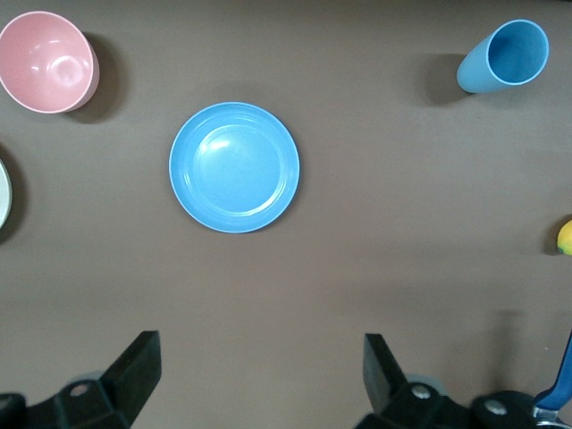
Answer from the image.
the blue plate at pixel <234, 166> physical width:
19.8cm.
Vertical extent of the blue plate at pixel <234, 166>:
2.1cm.
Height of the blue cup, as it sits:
8.8cm.
